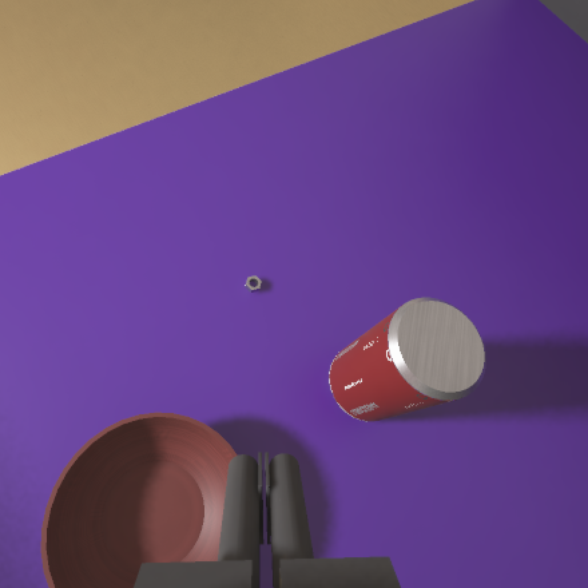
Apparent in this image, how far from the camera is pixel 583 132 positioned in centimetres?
59.8

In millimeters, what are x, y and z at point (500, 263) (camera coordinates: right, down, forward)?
(216, -32, 477)

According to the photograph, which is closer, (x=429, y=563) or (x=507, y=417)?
(x=429, y=563)

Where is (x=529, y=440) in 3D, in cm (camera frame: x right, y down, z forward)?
(20.7, 12.9, 40.7)

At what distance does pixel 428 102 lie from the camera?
0.549 metres

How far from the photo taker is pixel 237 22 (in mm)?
1536

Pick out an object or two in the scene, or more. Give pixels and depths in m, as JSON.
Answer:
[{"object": "nut", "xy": [253, 279], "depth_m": 0.394}, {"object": "bowl", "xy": [132, 511], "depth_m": 0.303}, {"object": "can", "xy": [409, 362], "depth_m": 0.268}]

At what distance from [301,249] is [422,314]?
0.550 ft

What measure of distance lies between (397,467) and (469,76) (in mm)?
504

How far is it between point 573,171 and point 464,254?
22.2 cm

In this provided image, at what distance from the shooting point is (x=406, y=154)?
0.506 m

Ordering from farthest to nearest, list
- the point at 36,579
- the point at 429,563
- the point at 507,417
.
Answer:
the point at 507,417, the point at 429,563, the point at 36,579

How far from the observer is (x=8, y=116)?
3.826 ft

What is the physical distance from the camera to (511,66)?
61.9 centimetres

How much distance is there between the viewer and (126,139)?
1.378 ft

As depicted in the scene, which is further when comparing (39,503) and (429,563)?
(429,563)

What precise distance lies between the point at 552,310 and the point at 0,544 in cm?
51.7

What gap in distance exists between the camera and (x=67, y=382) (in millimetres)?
326
